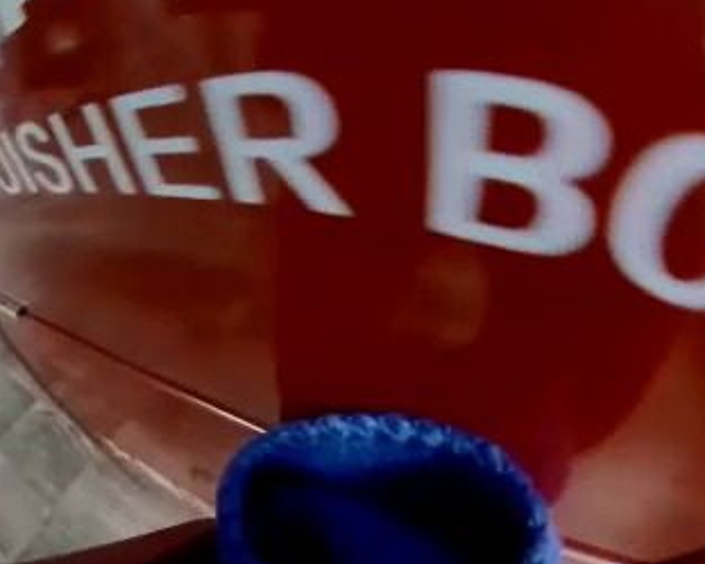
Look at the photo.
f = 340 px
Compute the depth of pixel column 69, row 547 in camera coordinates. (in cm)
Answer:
about 22.4 centimetres
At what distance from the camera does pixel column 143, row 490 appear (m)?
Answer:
about 0.300 metres
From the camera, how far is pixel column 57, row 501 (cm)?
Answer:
about 26.2 centimetres
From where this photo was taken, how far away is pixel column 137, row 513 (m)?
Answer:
about 0.278 metres
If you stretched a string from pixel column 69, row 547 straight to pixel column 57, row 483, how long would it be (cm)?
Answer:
about 9.5 centimetres
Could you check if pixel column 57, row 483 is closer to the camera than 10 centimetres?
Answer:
no
